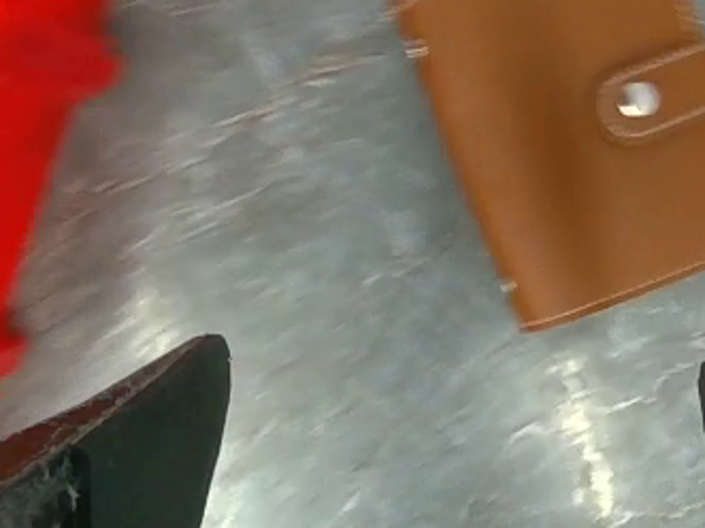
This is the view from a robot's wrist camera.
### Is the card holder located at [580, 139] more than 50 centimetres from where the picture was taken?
no

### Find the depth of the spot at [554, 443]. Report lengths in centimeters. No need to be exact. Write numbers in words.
twenty-six centimetres

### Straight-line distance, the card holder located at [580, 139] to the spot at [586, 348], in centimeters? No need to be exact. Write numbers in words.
seven centimetres

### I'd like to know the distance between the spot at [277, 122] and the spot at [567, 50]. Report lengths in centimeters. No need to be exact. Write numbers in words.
nine centimetres

